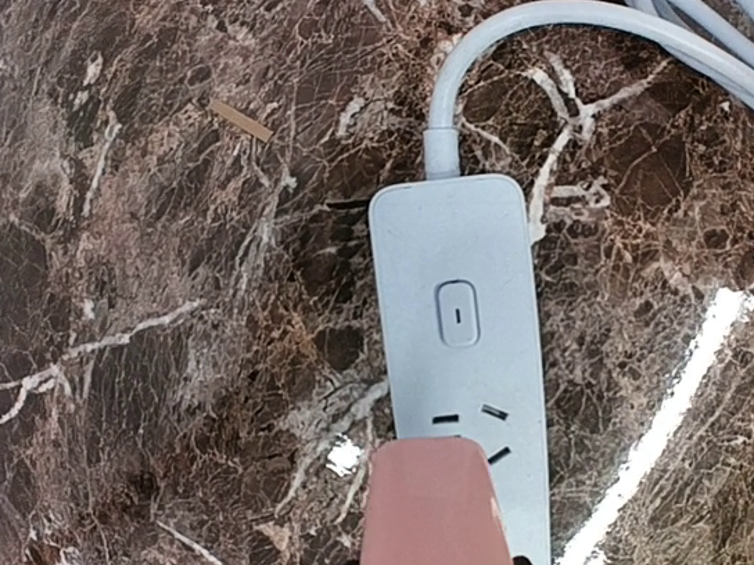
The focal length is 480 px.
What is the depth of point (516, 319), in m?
0.130
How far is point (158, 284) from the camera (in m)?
0.165
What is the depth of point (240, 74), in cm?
15.2
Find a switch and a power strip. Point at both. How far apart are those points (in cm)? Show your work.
Switch: at (458, 299), depth ≈ 13.0 cm
Power strip: at (451, 241), depth ≈ 12.8 cm
Difference in the image plane ≈ 1.6 cm
Depth difference = 13.0 − 12.8 = 0.2 cm
Distance = √(difference in the image plane² + depth difference²) = √(1.6² + 0.2²) = 1.6 cm
